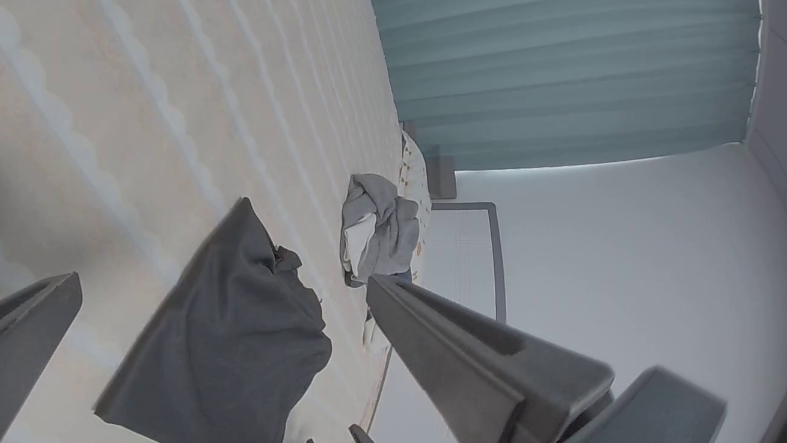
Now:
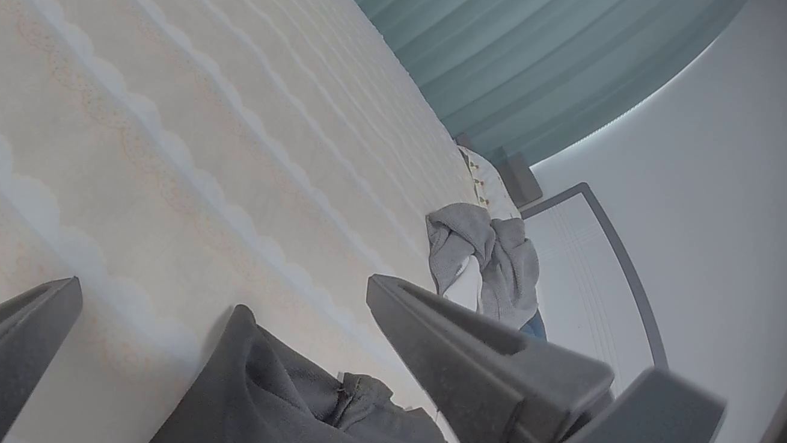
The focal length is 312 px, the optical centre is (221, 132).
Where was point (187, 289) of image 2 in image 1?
[226, 176]
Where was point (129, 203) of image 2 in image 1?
[210, 127]
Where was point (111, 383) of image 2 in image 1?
[193, 214]
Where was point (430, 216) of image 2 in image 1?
[354, 176]
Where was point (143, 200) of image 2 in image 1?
[216, 127]
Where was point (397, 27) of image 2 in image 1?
[391, 10]
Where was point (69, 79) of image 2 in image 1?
[191, 50]
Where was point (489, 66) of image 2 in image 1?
[455, 76]
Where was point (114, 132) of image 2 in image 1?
[208, 86]
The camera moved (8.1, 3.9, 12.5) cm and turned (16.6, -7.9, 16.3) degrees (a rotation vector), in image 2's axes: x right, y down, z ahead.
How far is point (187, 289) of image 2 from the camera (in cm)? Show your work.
Match in image 1: (226, 176)
Lens distortion: too large to triangulate
Estimated depth: about 13.8 cm
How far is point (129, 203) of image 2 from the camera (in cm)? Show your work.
Match in image 1: (210, 127)
Lens distortion: small
Without the rotation = (210, 127) rotated by (-16.6, 7.9, -16.3) degrees = (266, 216)
Disparity in x = 266 - 129 = 137 px
Pixels from centre = 266 - 221 = 45 px
Depth = (focal length * move right - pixels from centre * move ahead) / disparity = (312 * 8.1 - 45 * 12.5) / 137 = (2527.2 - 562.5) / 137 = 1964.7 / 137 = 14.3 cm
